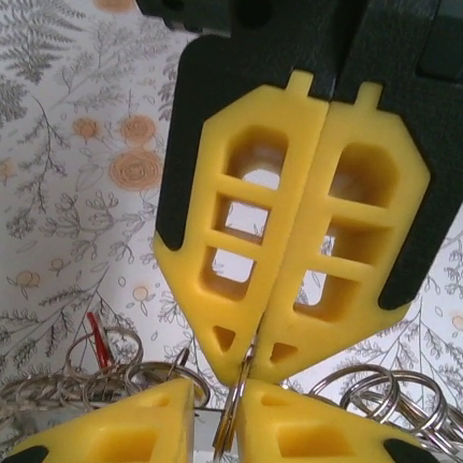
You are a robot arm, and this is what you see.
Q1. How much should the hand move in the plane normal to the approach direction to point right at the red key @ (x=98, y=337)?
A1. 6 cm to the left, 8 cm down.

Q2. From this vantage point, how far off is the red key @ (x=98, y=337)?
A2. 24 cm.

